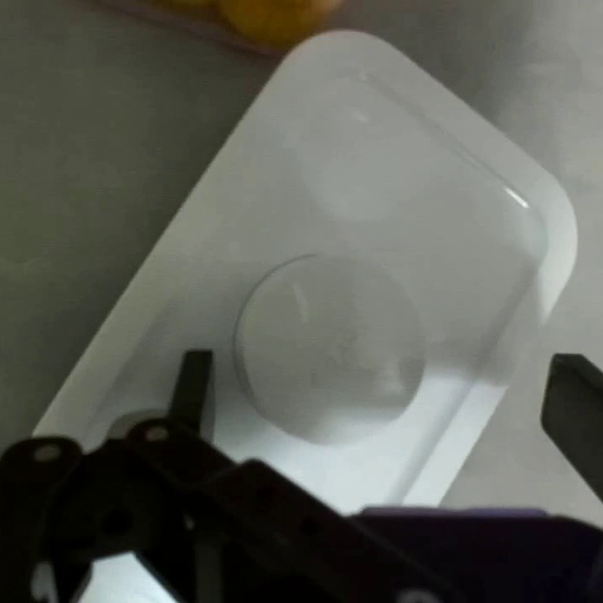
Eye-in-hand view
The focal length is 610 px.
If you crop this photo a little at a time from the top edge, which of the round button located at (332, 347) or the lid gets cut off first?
the lid

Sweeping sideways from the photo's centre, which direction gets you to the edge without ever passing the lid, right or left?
left

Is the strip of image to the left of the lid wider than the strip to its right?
yes

